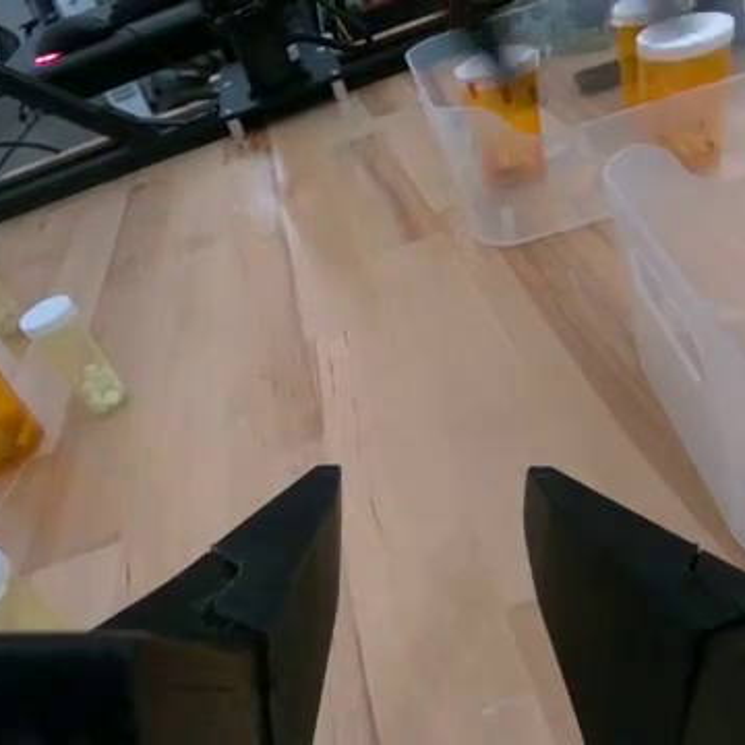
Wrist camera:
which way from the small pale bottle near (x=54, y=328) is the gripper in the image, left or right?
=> right
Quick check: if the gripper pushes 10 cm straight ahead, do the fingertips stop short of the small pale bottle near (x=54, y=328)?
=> yes
